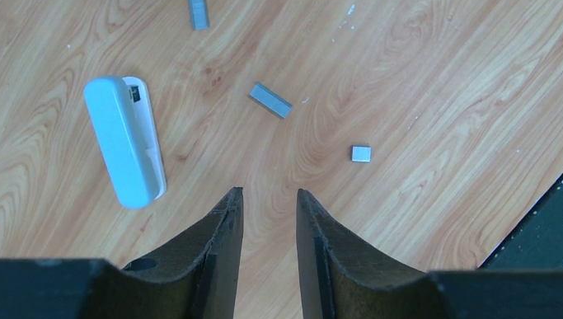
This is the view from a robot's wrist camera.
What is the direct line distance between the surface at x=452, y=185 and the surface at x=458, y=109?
2.4 in
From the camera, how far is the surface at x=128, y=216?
12.6 in
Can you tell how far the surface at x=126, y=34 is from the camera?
11.7 in
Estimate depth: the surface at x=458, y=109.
11.2 in
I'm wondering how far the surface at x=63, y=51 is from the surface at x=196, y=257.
12.1 in
